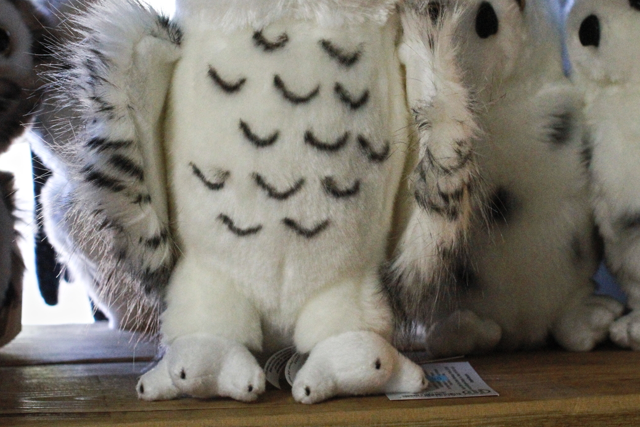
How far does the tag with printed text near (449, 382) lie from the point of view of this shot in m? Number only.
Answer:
0.714
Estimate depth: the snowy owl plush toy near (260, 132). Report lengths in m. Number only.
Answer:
0.697
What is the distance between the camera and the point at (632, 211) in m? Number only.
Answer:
0.808
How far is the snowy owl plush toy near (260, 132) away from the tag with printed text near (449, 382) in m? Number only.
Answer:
0.173
